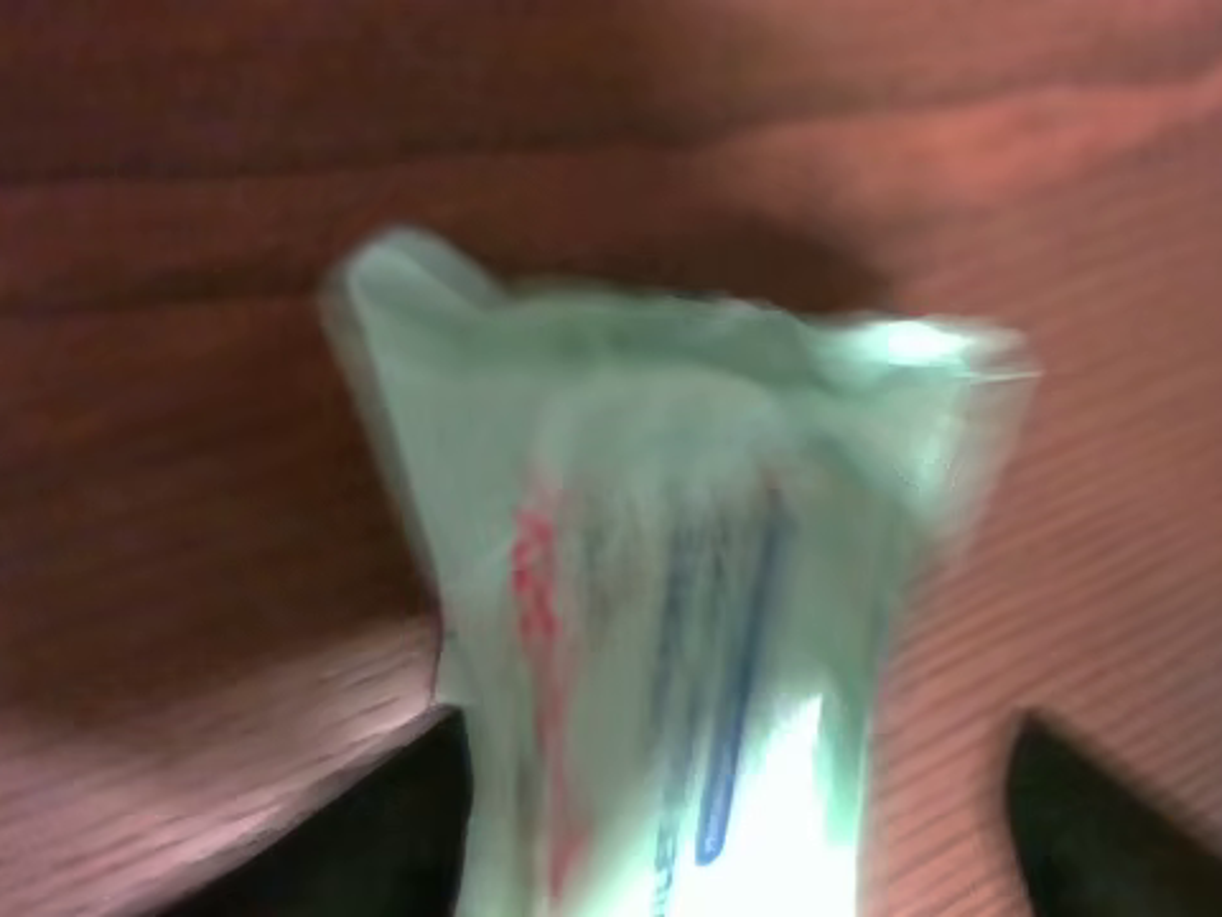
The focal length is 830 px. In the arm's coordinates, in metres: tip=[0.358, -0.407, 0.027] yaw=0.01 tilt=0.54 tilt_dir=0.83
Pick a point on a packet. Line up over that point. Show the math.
Packet: pixel (673, 510)
Where the gripper would land: (658, 682)
Error right in the image: about 0.002 m
Error up in the image: about 0.025 m
Image right, in the arm's axes = (cos(yaw), sin(yaw)) = (cos(0.01), sin(0.01)) = (1.000, 0.010)
Image up, in the arm's axes = (-sin(yaw), cos(yaw)) = (-0.010, 1.000)
Move = error right * image right + error up * image up = 0.002 * (1.000, 0.010) + 0.025 * (-0.010, 1.000) = (0.002, 0.025) m
Goal = tip + move = (0.358, -0.407) + (0.002, 0.025) = (0.360, -0.382) m
Length of the move = sqrt(0.002^2 + 0.025^2) = 0.025 m
Lined up already (within 0.02 m)? 0.025 >= 0.02, so no
